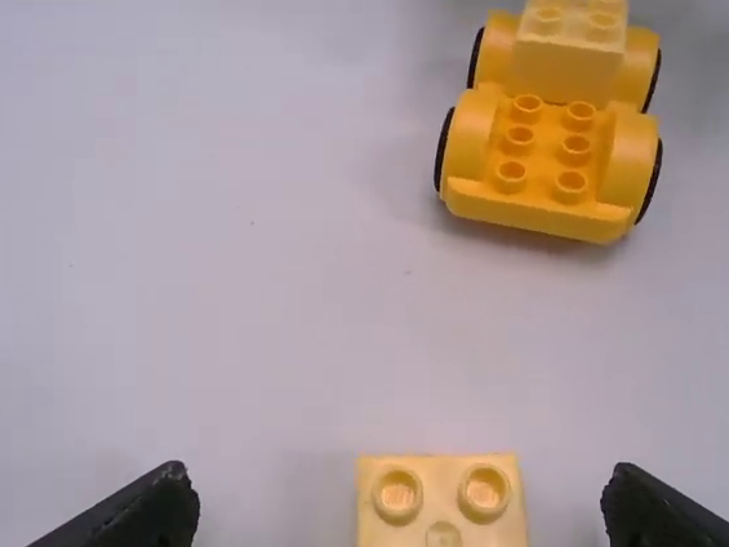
How should I move — left/right, up/down — so the gripper aims at the pale yellow block at (444, 542)? I need it in m.
Answer:
Right 0.008m and down 0.006m
